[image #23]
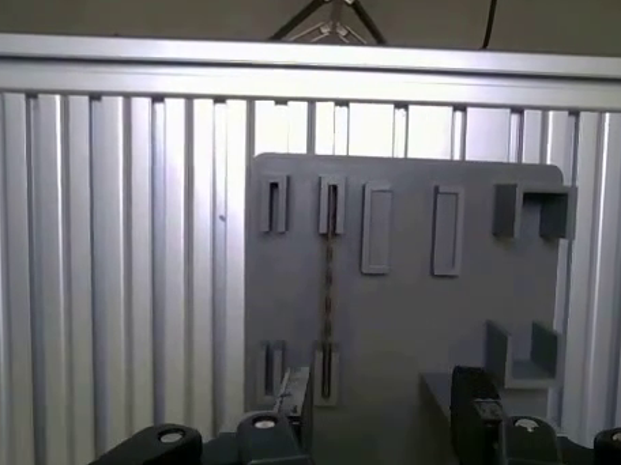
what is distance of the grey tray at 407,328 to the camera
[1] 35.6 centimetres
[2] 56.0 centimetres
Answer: 1
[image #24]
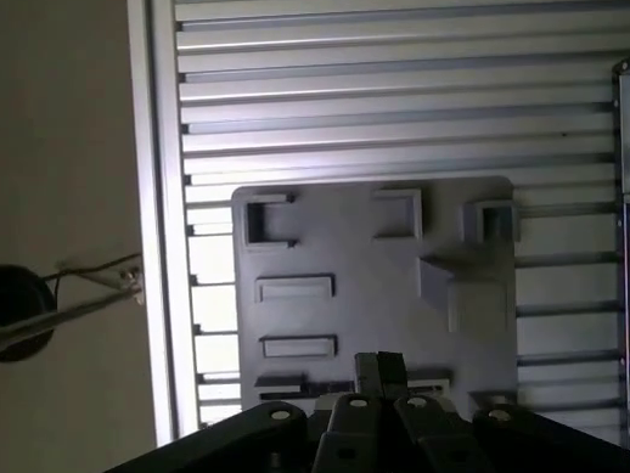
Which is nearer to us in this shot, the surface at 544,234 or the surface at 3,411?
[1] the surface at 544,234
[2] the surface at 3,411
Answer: 1
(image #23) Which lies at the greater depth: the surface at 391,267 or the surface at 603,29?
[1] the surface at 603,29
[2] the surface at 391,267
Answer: 1
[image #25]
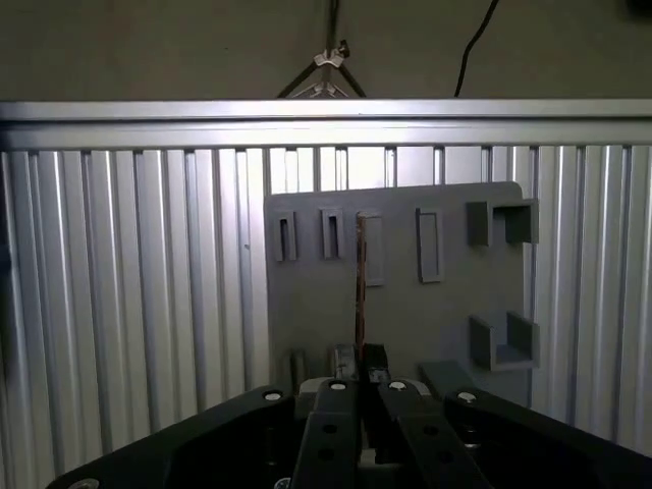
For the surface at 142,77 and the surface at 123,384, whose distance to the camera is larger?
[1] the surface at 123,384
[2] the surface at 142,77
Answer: 2
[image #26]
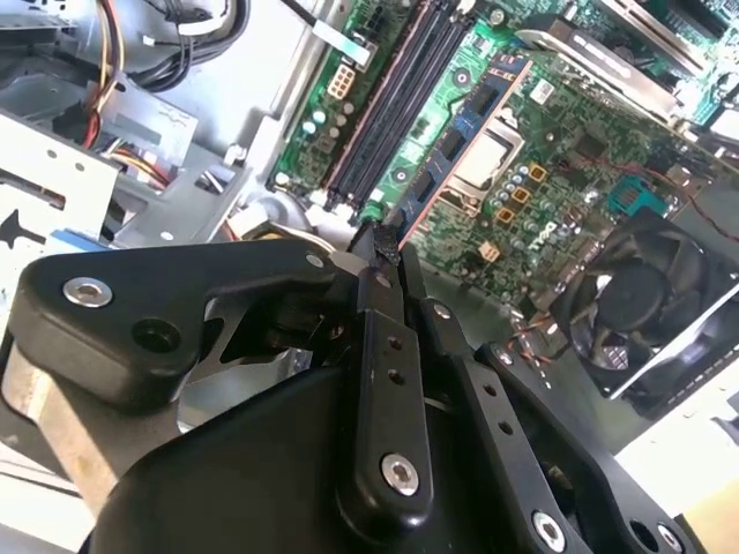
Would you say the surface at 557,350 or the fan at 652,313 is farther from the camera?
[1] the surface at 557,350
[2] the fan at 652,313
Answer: 1
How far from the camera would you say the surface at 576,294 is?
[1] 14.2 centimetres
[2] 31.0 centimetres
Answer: 2
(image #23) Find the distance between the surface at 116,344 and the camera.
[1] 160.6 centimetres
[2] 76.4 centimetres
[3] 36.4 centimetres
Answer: 3
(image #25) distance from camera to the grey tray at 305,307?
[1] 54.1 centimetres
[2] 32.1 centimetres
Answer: 2
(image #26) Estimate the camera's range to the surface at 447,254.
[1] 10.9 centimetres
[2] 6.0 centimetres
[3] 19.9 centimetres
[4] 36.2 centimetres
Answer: 4
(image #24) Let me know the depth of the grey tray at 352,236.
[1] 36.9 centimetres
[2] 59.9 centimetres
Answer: 1
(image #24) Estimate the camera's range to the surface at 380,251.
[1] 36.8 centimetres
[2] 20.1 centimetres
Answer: 1
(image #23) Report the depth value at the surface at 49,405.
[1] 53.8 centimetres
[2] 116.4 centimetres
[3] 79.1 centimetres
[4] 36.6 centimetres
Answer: 4
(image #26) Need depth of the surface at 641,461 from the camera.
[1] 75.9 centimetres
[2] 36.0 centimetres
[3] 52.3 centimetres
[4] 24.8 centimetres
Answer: 4
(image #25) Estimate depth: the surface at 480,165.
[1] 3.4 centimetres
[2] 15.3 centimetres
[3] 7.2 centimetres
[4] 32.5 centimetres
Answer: 4
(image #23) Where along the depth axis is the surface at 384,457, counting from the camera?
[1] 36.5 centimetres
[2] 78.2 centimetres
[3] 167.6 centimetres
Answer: 1
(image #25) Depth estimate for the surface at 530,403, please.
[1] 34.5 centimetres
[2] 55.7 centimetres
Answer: 1
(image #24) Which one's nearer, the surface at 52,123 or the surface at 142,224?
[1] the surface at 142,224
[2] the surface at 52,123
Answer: 1
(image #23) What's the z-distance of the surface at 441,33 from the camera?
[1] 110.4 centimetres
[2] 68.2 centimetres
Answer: 1
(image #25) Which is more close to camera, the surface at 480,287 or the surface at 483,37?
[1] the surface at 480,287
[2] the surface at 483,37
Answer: 1
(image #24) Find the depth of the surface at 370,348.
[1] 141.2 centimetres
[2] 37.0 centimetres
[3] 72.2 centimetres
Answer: 2
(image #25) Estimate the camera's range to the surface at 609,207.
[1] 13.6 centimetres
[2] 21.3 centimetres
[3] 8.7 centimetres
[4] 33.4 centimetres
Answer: 4
